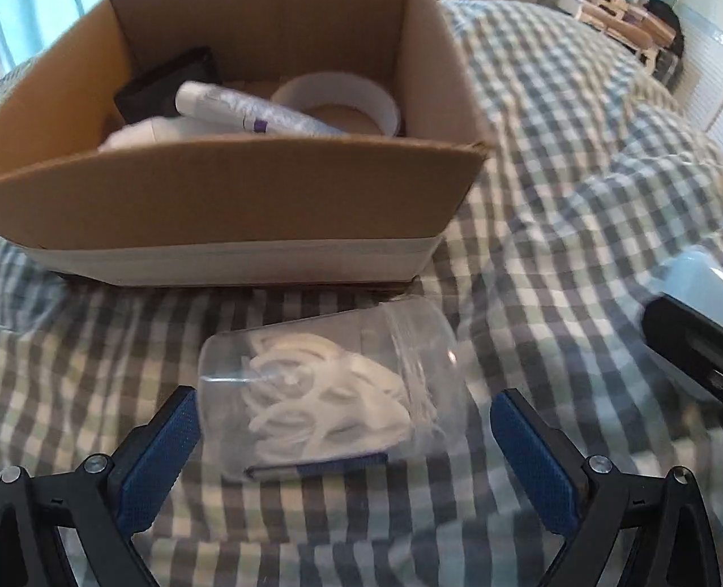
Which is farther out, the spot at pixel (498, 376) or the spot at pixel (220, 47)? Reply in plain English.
the spot at pixel (220, 47)
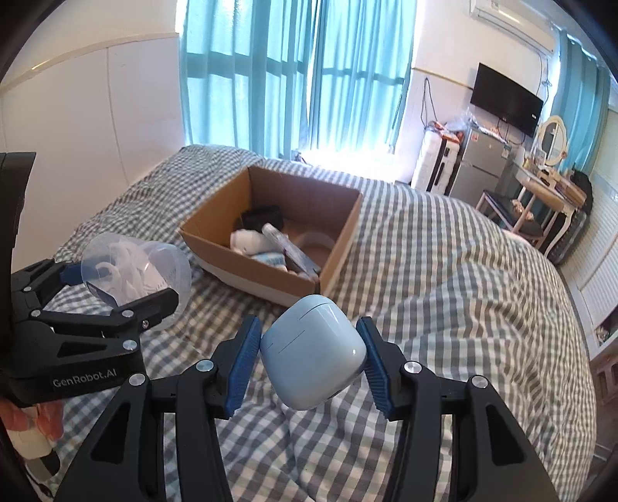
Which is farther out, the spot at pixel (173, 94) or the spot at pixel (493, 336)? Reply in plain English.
the spot at pixel (173, 94)
